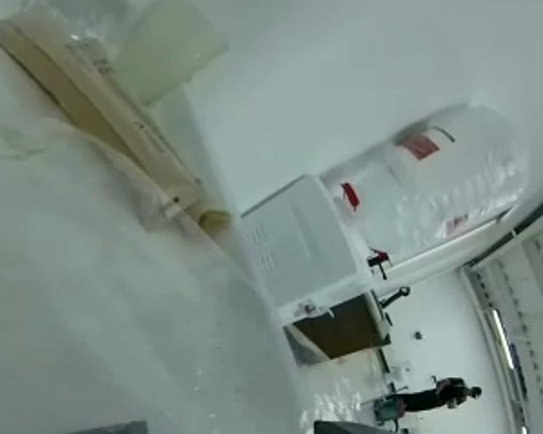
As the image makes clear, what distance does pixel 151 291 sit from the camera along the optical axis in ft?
0.498

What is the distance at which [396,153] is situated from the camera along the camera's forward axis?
65.4 centimetres

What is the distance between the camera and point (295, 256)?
0.652 m

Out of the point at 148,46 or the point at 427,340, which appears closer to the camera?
the point at 148,46

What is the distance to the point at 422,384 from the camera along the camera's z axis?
4.013 m

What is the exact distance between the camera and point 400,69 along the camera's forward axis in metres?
0.504

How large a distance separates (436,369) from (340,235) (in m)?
5.063

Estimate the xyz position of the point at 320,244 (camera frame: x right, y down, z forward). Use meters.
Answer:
(0.113, 0.060, 0.634)

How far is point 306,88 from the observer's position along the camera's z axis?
482 millimetres

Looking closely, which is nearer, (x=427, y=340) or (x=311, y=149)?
(x=311, y=149)

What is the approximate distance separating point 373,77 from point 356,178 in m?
0.254

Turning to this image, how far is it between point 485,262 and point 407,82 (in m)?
5.077

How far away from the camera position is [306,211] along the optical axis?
67.6cm

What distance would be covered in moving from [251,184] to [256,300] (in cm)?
48.6

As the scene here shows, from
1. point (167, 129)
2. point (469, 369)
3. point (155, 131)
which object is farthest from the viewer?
point (469, 369)

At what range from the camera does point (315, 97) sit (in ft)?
1.659

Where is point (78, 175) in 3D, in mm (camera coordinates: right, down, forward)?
(-116, -32, 149)

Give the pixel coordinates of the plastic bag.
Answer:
[193, 360]
